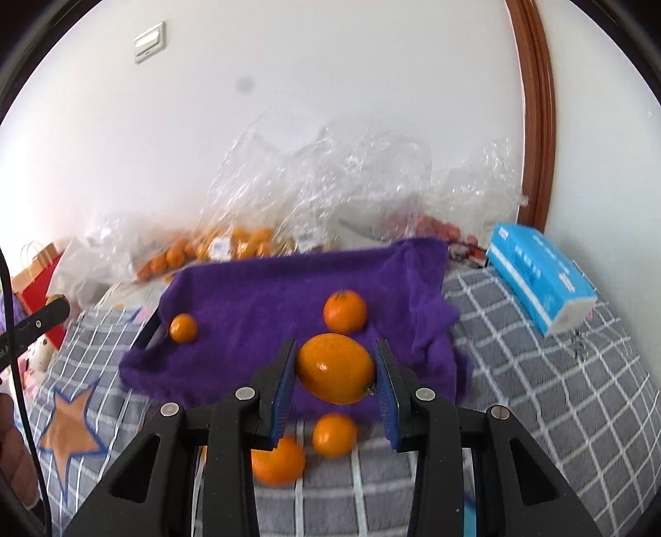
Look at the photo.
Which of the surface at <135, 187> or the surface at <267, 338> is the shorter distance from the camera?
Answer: the surface at <267, 338>
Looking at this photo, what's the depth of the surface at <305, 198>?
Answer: 37.1 centimeters
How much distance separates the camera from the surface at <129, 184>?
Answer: 41.9 centimeters
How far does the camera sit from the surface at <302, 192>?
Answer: 37.8 centimeters
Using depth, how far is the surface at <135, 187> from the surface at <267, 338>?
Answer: 50.9 centimeters
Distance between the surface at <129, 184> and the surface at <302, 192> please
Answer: 44.4 centimeters
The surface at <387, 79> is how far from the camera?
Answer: 33.9 centimeters
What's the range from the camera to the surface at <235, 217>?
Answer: 40.4 centimeters
